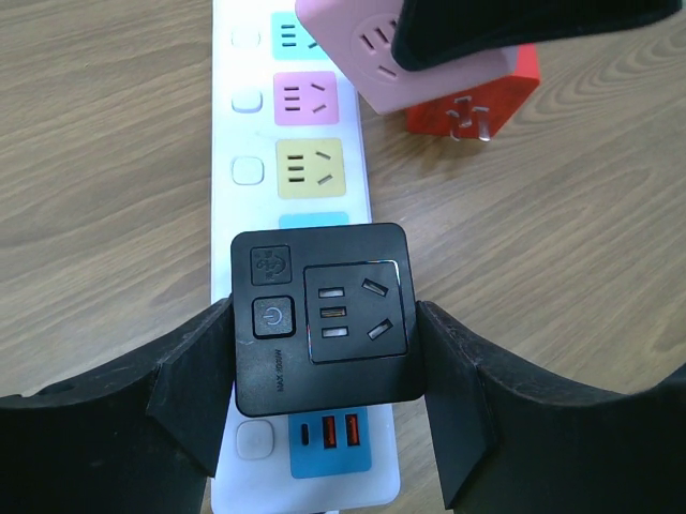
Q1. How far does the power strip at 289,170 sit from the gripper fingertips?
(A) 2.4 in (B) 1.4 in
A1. (A)

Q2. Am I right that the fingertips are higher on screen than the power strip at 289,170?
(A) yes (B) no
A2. (B)

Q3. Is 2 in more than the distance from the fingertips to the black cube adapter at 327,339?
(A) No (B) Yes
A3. (B)

